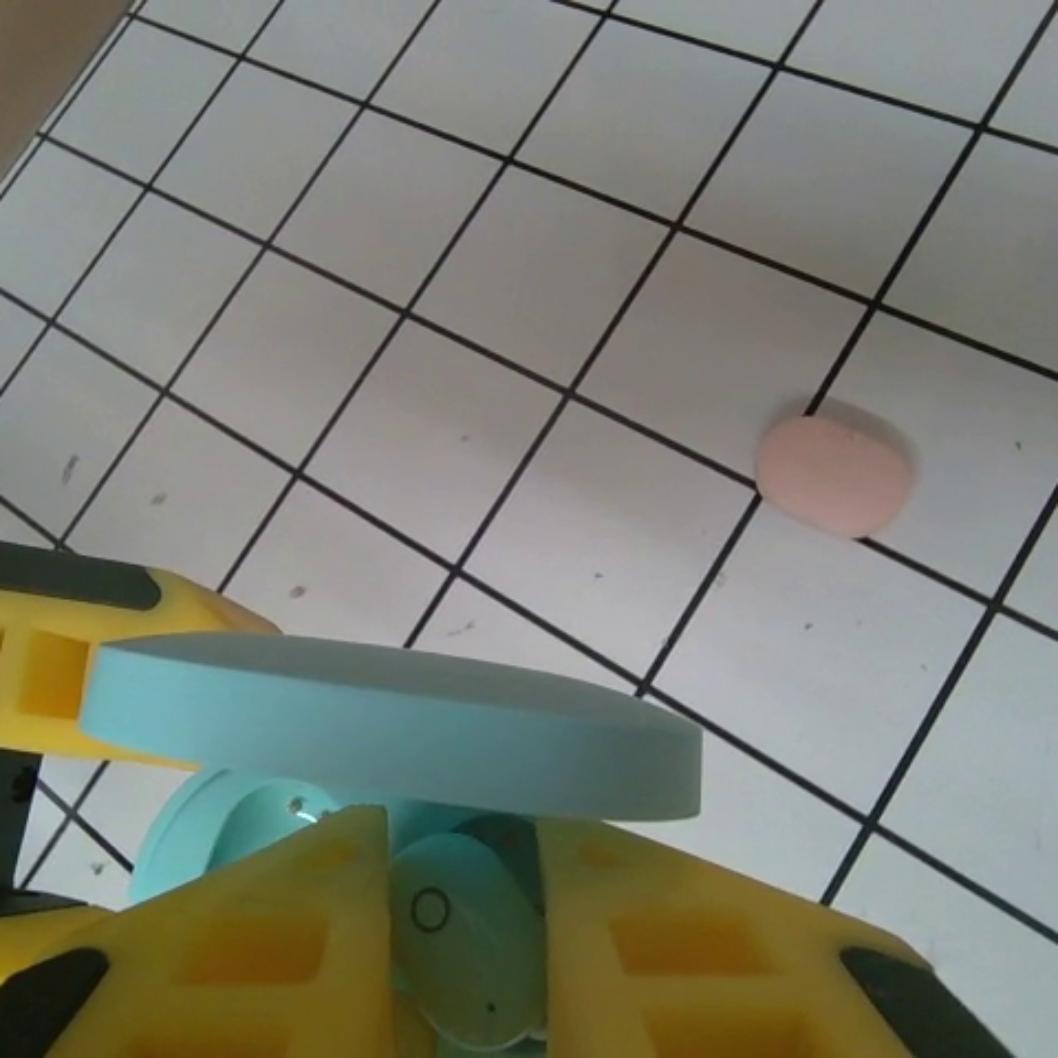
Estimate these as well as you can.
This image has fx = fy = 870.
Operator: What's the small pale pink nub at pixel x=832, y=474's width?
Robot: 4.2 centimetres.
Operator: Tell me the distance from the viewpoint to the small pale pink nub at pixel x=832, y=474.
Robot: 35.3 centimetres.
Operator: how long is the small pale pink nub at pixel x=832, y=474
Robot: 5.9 centimetres.
